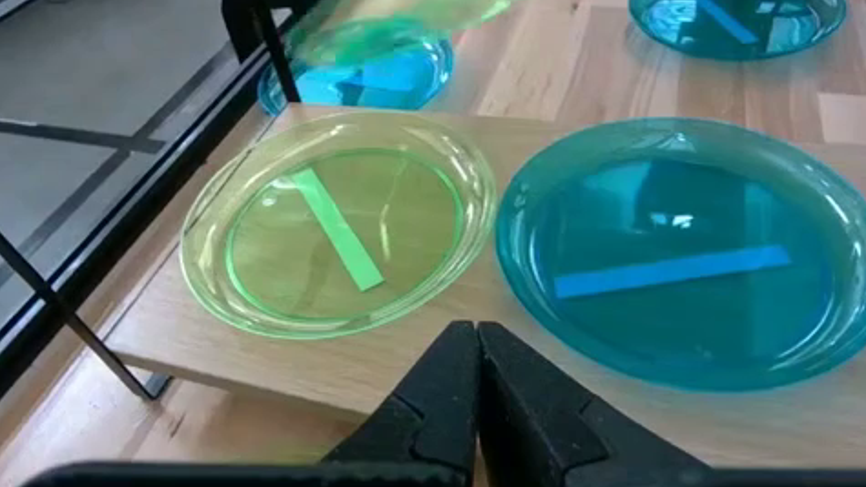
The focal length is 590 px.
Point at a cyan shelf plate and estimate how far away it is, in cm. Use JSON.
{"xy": [693, 250], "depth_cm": 26.3}
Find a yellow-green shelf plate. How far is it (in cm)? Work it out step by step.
Location: (336, 241)
Endpoints: (184, 276), (489, 175)
Size in pixels = sqrt((489 - 184)**2 + (276 - 175)**2) = 321 px
True size ~ 16.4 cm
Depth = focal length * true size / size in pixels = 590 * 16.4 / 321 = 30.1 cm
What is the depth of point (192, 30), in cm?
253.2
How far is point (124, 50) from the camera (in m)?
2.488
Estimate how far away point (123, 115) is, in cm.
212.0
